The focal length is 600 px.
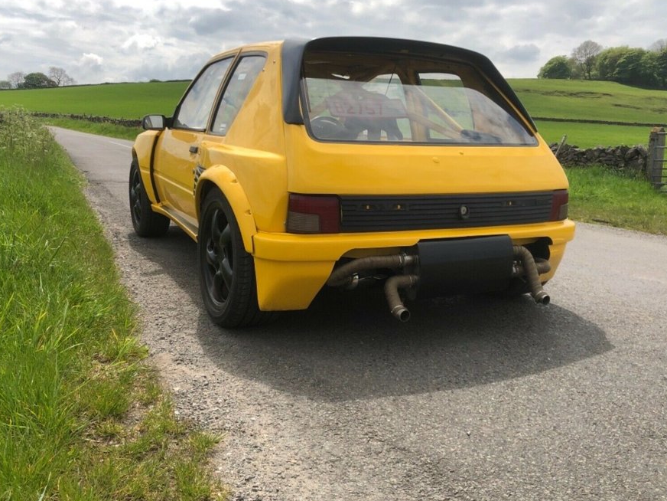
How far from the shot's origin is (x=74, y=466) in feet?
6.80

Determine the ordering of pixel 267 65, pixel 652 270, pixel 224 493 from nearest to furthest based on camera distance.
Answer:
pixel 224 493 → pixel 267 65 → pixel 652 270

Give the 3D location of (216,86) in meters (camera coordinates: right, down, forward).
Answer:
(-0.88, -1.23, 4.53)

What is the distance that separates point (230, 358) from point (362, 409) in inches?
34.1

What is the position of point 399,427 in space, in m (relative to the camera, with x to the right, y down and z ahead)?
(0.28, 0.74, 2.55)

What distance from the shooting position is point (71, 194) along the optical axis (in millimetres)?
7561

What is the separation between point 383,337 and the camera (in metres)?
3.56

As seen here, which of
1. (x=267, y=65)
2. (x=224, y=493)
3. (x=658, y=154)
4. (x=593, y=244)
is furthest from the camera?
(x=658, y=154)

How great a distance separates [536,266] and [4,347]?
281 cm

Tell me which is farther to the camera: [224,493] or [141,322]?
[141,322]

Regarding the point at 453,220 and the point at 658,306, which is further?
the point at 658,306

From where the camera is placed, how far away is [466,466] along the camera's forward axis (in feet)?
7.49

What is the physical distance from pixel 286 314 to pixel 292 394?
1.13 m

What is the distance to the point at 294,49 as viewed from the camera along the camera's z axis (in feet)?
11.2

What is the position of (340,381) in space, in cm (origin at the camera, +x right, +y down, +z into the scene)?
(3, 64, 297)

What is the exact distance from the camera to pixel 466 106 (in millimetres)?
3781

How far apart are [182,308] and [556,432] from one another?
8.18ft

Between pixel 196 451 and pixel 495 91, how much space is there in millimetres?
2868

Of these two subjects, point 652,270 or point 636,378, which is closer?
point 636,378

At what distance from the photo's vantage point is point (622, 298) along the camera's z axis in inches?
176

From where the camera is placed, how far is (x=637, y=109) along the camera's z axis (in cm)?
6575

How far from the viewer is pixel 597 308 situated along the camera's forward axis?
4203 millimetres

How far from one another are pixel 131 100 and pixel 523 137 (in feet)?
227
